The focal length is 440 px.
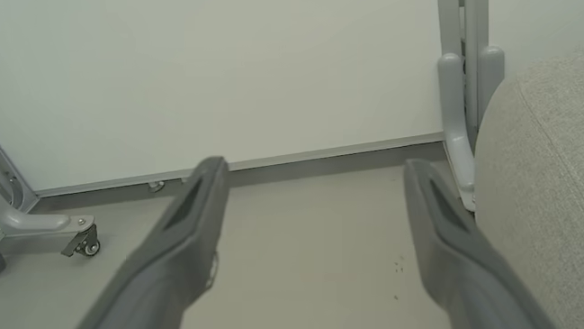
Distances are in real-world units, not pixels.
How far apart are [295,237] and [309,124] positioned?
0.705 feet

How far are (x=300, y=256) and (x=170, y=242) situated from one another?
0.718 metres

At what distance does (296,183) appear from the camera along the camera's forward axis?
953mm

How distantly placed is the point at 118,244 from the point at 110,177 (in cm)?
15.4

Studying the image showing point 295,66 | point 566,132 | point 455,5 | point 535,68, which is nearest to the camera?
point 566,132

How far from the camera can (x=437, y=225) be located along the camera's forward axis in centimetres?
8.9

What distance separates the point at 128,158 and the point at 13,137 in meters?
0.254

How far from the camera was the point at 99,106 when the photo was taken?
2.904 ft

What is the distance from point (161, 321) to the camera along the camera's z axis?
0.075 meters

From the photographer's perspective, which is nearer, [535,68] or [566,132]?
[566,132]

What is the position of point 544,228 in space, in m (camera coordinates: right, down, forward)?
(0.194, 0.049, 0.338)

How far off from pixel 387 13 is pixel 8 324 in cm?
88.8

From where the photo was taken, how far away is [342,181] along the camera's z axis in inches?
36.10

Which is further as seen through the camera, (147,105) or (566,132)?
(147,105)

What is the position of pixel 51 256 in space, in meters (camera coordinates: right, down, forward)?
(-0.519, 0.198, 0.973)

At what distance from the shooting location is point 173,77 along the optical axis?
82.6 cm

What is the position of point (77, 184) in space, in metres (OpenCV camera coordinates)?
(-0.488, 0.045, 1.019)

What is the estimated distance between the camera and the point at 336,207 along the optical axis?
859 millimetres

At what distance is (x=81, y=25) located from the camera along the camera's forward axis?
2.571 feet

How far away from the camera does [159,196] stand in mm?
1040

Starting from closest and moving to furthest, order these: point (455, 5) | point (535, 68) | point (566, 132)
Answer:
point (566, 132) < point (535, 68) < point (455, 5)

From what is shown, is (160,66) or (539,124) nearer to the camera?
(539,124)

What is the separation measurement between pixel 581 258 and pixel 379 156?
26.25 inches
